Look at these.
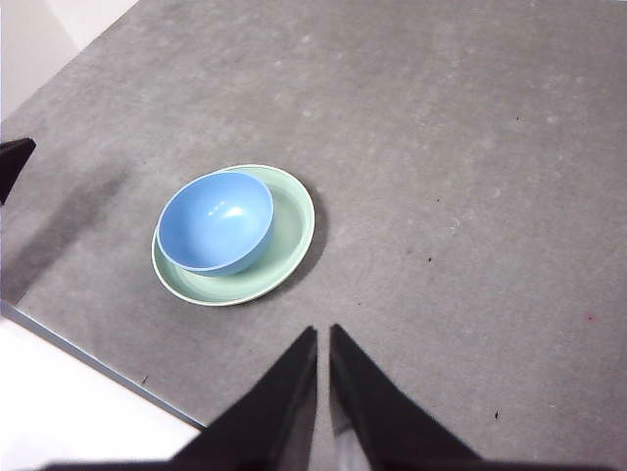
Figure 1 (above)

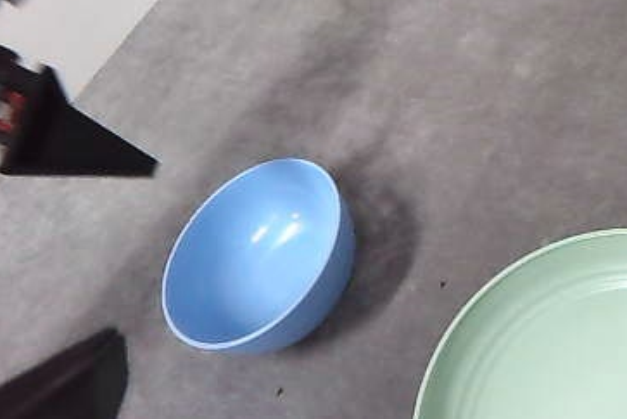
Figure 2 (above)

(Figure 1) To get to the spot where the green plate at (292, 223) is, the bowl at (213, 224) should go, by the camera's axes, 10 cm to the right, 0 cm up and 2 cm back.
